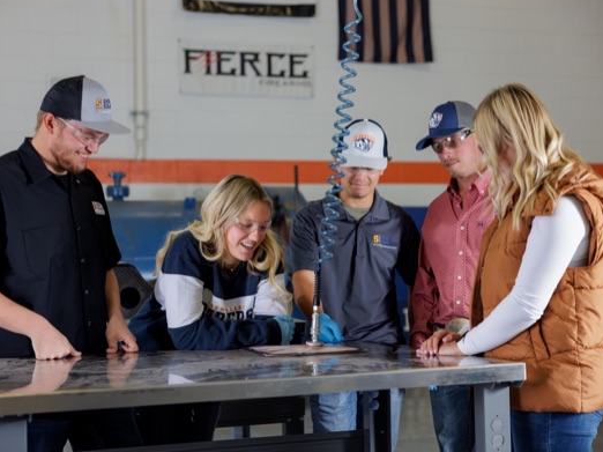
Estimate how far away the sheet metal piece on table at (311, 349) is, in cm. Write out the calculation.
Opposite edges: (248, 349), (360, 349)
Physical size ~ 30.3 cm
Apparent size = 360 - 248 = 112 px
Focal length ~ 870 px
Depth = focal length * physical size / apparent size = 870 * 30.3 / 112 = 235.4 cm
